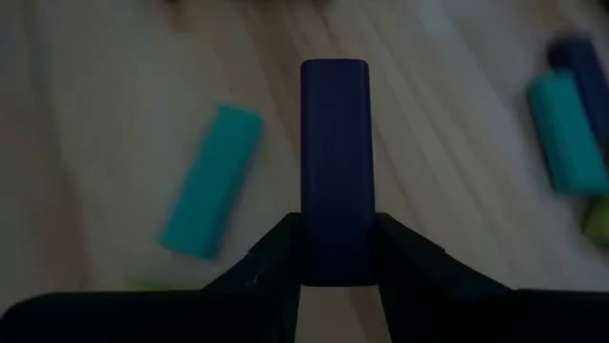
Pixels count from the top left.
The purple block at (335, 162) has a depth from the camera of 98 millimeters.
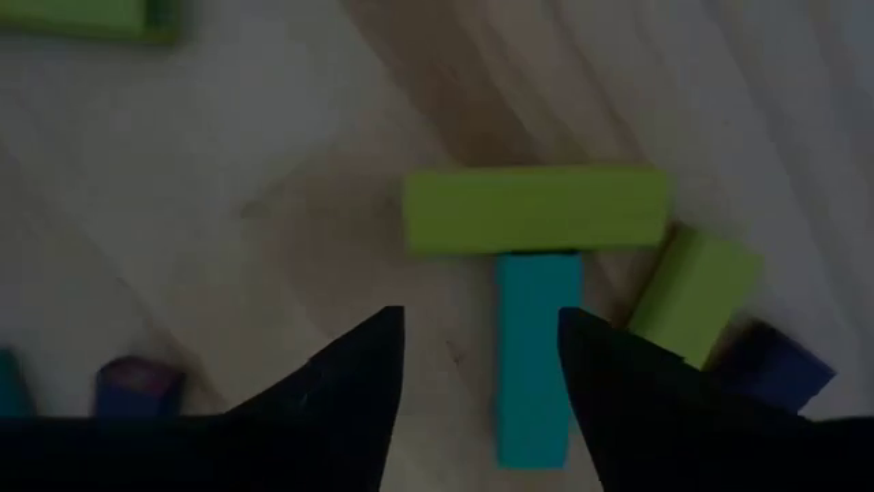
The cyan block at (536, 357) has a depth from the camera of 138 millimeters.
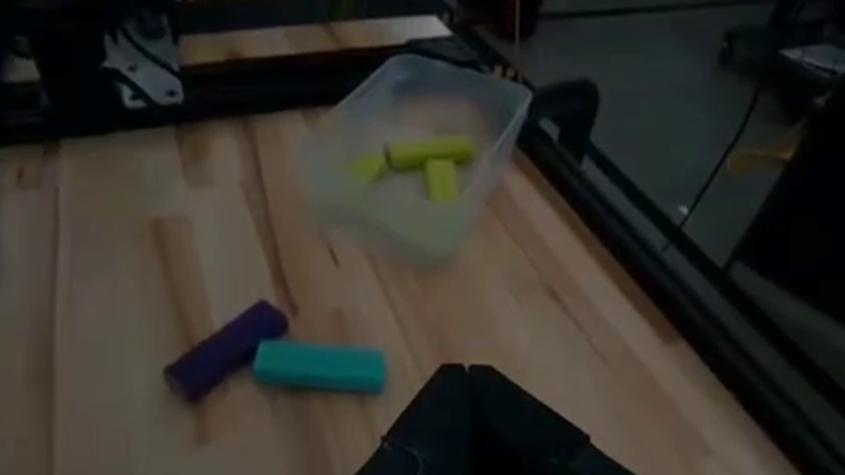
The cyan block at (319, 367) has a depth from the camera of 348 millimeters.
